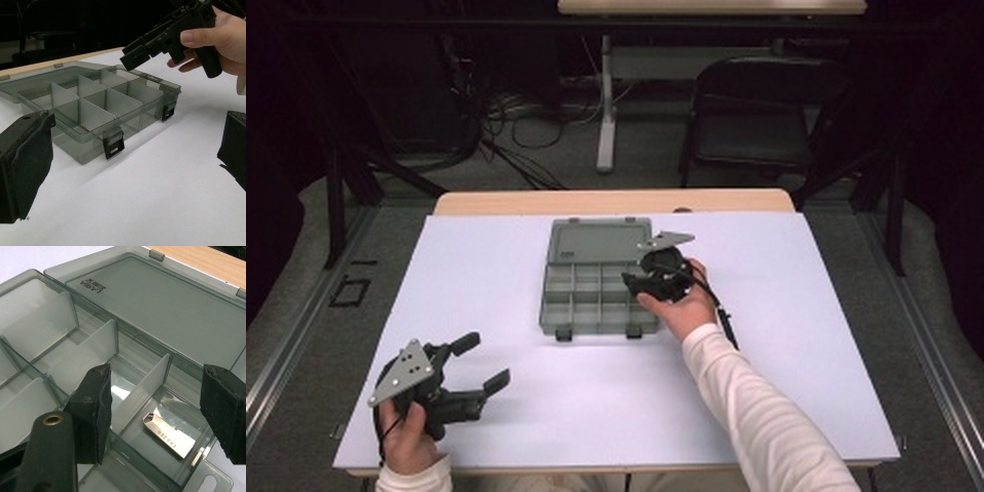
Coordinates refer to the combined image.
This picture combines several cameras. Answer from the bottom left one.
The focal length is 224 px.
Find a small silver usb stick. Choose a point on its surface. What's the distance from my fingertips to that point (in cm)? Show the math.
Where the fingertips would meet: at (155, 385), depth ≈ 11.2 cm
Small silver usb stick: at (172, 436), depth ≈ 15.3 cm
Forward = object depth − fingertip depth = 15.3 − 11.2 = 4.1 cm
Right of the fingertips ≈ 1.5 cm
Down from the fingertips ≈ 3.8 cm
Straight-line distance = √(forward² + right² + down²) = √(4.1² + 1.5² + 3.8²) = 5.8 cm
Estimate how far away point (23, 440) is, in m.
0.148
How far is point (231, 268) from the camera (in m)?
0.311
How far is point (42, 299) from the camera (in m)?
0.200
